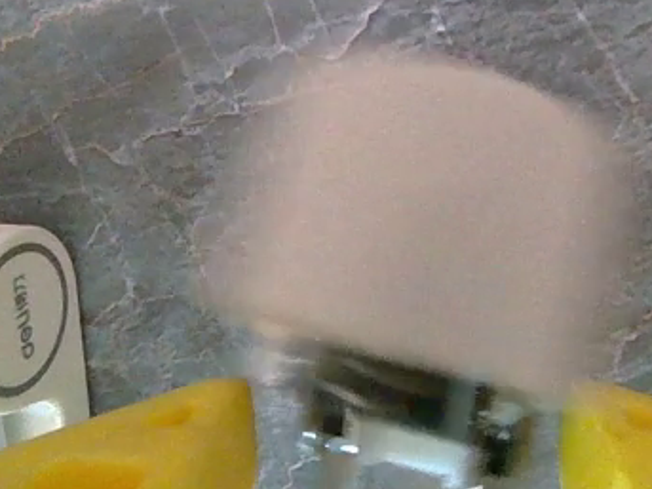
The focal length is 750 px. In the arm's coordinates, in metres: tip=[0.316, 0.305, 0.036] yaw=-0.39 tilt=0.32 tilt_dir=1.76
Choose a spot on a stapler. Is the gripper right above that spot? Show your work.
Stapler: pixel (426, 246)
Where the gripper would land: (409, 416)
Offset right in the image ≈ 0.002 m
Offset up in the image ≈ 0.024 m
Image right, in the arm's axes = (cos(yaw), sin(yaw)) = (cos(-0.39), sin(-0.39)) = (0.925, -0.380)
Image up, in the arm's axes = (-sin(yaw), cos(yaw)) = (0.380, 0.925)
Move = offset right · image right + offset up · image up = 0.002 · (0.925, -0.380) + 0.024 · (0.380, 0.925) = (0.011, 0.021) m
Goal = tip + move = (0.316, 0.305) + (0.011, 0.021) = (0.327, 0.326) m
Length of the move = √(0.011² + 0.021²) = 0.024 m
Lined up (within 0.02 m)? 0.024 ≥ 0.02, so no
